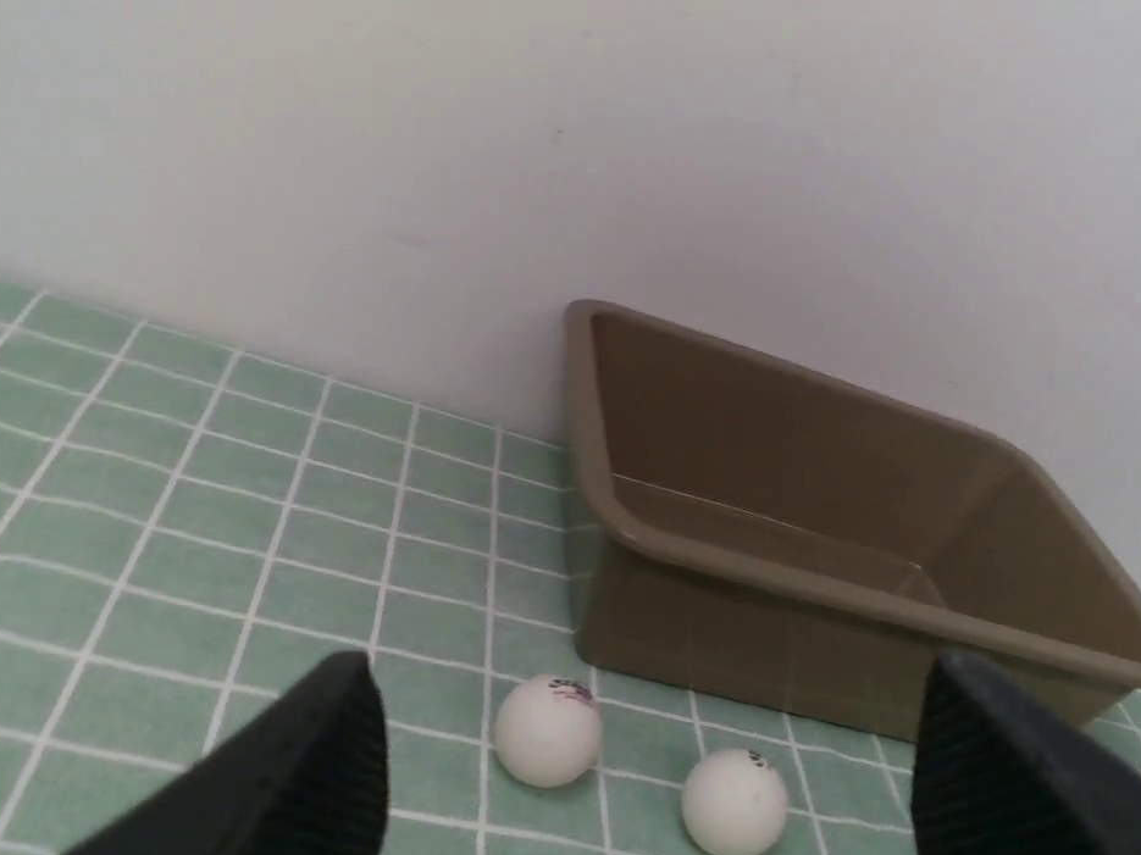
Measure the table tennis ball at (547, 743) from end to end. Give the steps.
Real size ~ 3.9 cm
Edge pixels: (547, 676), (547, 787)
Size in pixels = 787 - 676 = 111 px
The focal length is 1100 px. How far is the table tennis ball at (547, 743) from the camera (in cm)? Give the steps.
Distance = focal length * real size / size in pixels = 1100 * 3.9 / 111 = 38.6 cm
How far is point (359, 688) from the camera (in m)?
0.104
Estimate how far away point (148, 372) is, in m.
0.535
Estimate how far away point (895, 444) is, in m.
0.647
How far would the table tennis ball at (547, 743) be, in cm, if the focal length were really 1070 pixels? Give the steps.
Distance = focal length * real size / size in pixels = 1070 * 3.9 / 111 = 37.6 cm
